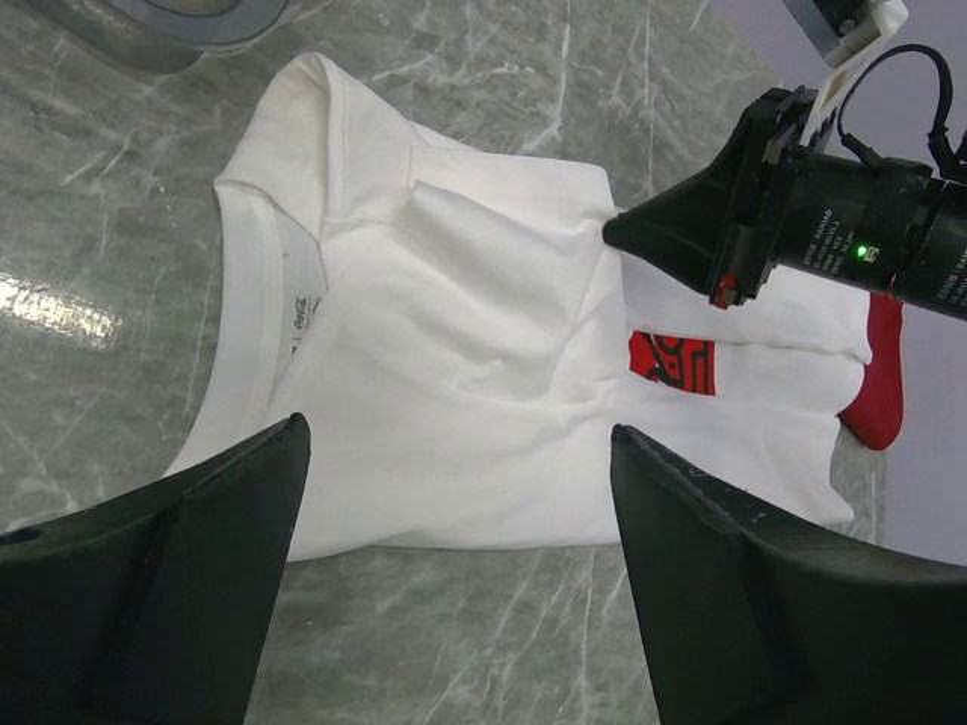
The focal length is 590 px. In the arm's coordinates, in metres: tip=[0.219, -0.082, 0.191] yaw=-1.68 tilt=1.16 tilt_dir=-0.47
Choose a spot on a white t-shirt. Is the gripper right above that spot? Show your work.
White t-shirt: at (425, 293)
Going straight down, the gripper lands at: (244, 443)
Gap right in the picture ~ 0.099 m
Gap up in the picture ~ 0.091 m
Picture right, in the arm's axes = (cos(yaw), sin(yaw)) = (cos(-1.68), sin(-1.68)) = (-0.109, -0.994)
Picture up, in the arm's axes = (-sin(yaw), cos(yaw)) = (0.994, -0.109)
Move = gap right * picture right + gap up * picture up = 0.099 * (-0.109, -0.994) + 0.091 * (0.994, -0.109) = (0.080, -0.108) m
Goal = tip + move = (0.219, -0.082) + (0.080, -0.108) = (0.299, -0.190) m
Distance to move = sqrt(0.080**2 + (-0.108)**2) = 0.134 m
Lined up (within 0.02 m)? 0.134 >= 0.02, so no
